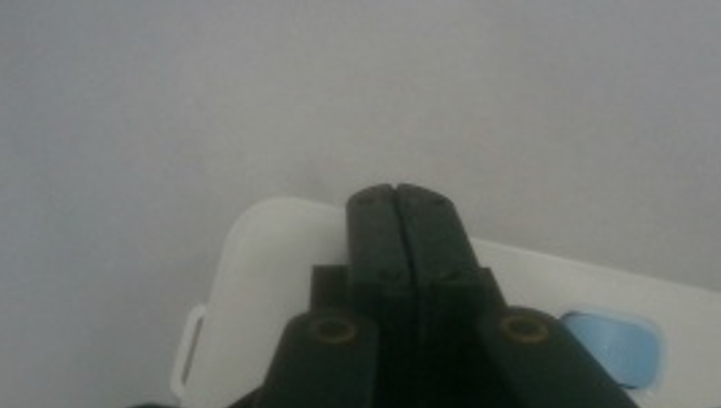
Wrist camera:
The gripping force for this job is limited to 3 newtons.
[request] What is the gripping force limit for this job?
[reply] The gripping force limit is 3 newtons.
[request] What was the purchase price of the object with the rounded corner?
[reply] Cannot be determined from the photo.
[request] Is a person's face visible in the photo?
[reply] No, there is none.
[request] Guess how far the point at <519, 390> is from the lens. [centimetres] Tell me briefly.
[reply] Approximately 6.3 cm.
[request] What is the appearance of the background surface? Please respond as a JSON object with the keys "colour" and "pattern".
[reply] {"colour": "grey", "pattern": "plain"}
